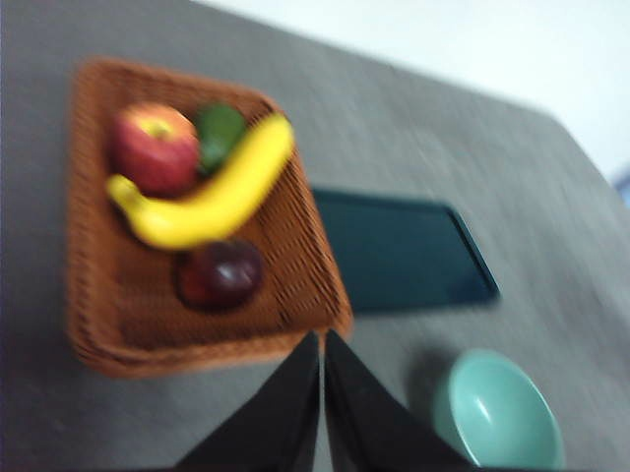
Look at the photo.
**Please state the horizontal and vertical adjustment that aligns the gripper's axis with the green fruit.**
left by 9.3 cm, up by 1.7 cm

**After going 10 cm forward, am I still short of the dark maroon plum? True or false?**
true

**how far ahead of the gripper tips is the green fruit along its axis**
30.4 cm

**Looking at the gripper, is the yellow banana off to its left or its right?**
left

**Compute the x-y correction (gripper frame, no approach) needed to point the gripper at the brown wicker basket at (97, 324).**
left by 13.4 cm, down by 7.1 cm

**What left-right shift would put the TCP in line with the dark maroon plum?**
left by 7.1 cm

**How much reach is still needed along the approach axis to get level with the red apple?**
23.9 cm

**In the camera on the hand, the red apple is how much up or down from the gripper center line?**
up by 1.5 cm

